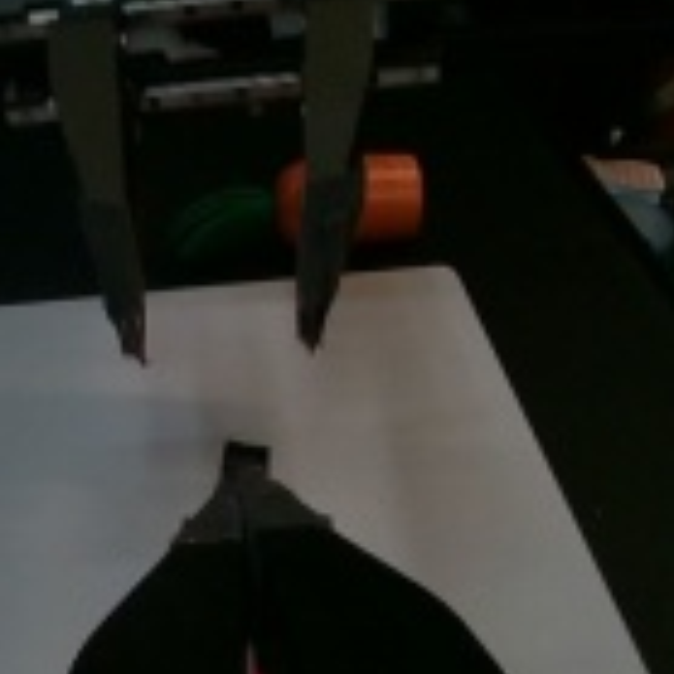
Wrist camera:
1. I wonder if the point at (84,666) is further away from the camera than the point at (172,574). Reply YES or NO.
NO
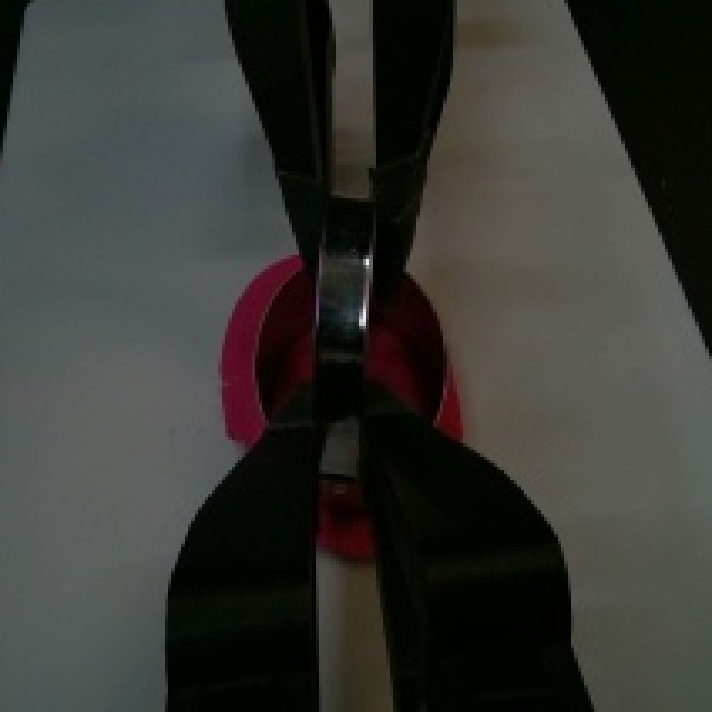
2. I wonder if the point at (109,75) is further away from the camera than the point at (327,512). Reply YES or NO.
YES
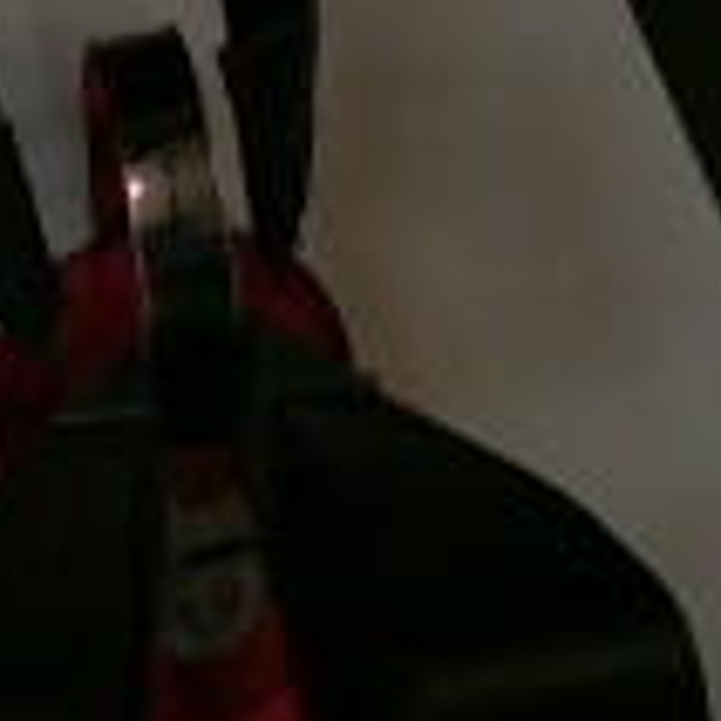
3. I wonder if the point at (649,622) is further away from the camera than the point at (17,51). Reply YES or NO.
NO
